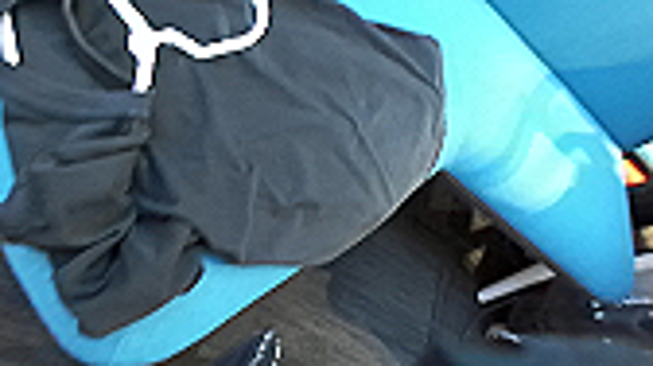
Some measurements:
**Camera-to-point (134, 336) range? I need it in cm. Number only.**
34.4

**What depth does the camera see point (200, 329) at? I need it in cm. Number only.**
38.7

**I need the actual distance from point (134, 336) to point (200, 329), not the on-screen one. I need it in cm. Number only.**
6.7

